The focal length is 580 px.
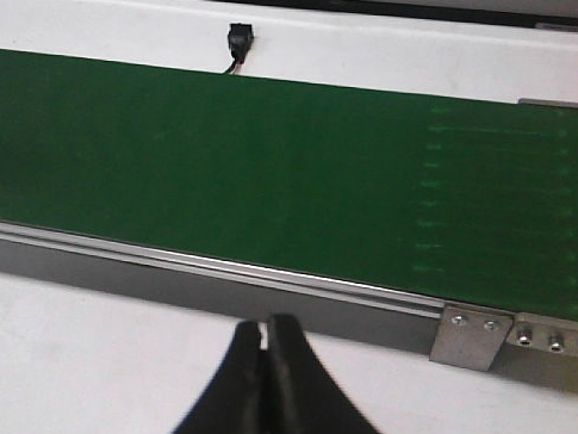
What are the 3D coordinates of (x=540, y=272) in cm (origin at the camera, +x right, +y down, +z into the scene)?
(12.8, 2.8, 30.4)

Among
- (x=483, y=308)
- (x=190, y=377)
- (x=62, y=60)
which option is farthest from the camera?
(x=62, y=60)

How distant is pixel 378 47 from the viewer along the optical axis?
0.52 meters

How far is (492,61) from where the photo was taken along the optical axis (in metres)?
0.50

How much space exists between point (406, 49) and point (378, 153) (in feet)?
0.65

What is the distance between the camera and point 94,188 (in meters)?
0.35

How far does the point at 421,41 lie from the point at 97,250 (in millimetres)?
339

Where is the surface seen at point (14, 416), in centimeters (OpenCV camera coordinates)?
(-16.4, 11.9, 34.9)

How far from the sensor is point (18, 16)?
58.1cm

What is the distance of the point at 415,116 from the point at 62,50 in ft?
1.16

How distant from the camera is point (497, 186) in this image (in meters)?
0.34

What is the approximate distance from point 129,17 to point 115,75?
18.7cm

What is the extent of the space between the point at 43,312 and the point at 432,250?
255 mm

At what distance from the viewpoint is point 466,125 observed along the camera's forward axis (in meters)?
0.36

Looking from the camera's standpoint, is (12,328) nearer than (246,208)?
No

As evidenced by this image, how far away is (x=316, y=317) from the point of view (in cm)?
35.1

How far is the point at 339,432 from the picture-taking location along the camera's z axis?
7.5cm

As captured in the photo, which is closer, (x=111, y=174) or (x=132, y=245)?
(x=132, y=245)

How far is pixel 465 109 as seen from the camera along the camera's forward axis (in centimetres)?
37.2

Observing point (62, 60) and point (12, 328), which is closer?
point (12, 328)

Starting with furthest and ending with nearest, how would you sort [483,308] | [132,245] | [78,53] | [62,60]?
[78,53] > [62,60] > [132,245] > [483,308]

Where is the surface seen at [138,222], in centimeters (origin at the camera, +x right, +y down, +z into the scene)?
(-8.8, 0.3, 33.9)
